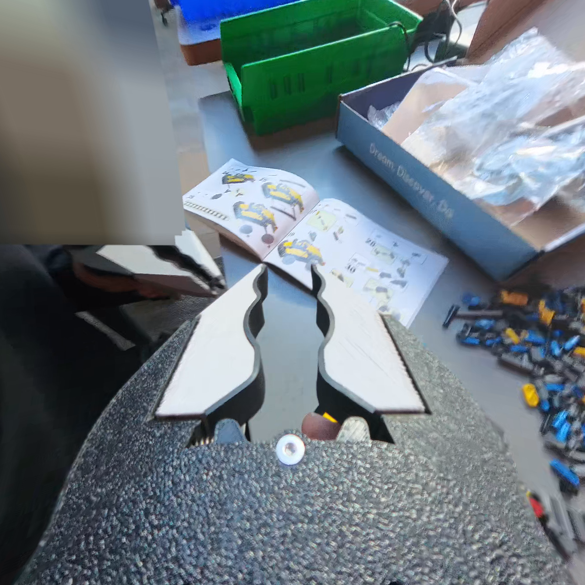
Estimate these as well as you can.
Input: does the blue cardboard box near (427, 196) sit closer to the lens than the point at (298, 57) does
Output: Yes
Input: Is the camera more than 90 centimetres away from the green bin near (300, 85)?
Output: No
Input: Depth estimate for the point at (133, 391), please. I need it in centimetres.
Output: 6.7
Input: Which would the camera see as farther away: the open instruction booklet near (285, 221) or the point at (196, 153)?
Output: point at (196, 153)
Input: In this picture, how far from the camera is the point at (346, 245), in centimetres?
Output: 30.0
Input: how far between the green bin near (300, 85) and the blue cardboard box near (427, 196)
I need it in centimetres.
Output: 28.1
